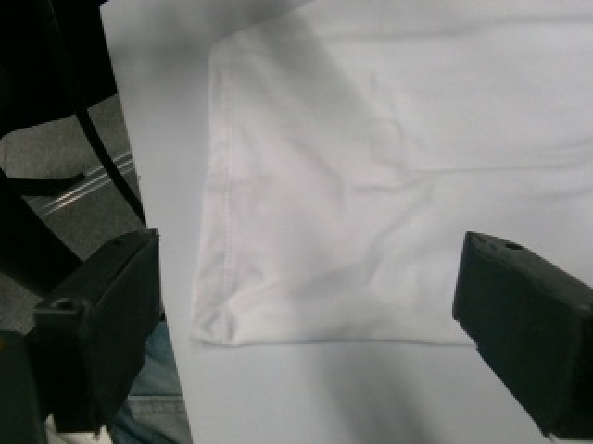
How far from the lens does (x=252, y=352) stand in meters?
0.165

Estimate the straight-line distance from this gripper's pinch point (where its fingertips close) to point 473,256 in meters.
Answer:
0.043

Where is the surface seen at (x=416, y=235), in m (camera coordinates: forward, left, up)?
(0.169, -0.049, -0.006)

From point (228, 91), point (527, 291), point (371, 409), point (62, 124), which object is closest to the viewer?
point (527, 291)

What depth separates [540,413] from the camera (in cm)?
7.3

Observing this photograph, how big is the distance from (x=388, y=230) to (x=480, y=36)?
0.116 meters

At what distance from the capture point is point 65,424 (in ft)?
0.212

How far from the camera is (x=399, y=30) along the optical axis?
0.737 ft

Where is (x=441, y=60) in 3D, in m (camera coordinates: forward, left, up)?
(0.207, -0.073, 0.082)

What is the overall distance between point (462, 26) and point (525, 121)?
2.68 inches

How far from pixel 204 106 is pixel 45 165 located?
4.370 ft

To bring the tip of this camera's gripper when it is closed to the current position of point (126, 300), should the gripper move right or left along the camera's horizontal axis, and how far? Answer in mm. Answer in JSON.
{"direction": "left", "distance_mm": 35}

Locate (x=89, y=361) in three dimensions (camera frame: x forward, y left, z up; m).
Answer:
(0.064, 0.034, -0.023)

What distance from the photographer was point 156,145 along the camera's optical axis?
0.235 metres

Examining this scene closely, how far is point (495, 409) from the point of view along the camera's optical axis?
0.136 metres

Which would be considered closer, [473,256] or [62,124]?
[473,256]

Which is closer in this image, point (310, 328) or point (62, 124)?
point (310, 328)

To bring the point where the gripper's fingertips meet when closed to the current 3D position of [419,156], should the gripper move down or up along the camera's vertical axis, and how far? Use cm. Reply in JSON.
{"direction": "up", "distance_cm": 3.6}

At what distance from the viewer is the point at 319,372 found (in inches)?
6.09

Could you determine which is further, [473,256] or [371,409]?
[371,409]

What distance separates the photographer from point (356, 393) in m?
0.148

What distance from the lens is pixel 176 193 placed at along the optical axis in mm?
214

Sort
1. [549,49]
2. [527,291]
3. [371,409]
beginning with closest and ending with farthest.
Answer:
[527,291] → [371,409] → [549,49]

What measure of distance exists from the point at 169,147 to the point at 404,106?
0.131 m

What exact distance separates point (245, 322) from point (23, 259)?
313 mm

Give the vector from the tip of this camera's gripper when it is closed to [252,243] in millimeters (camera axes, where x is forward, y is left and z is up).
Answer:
(75, 21, -3)

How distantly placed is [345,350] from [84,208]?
124.5 cm
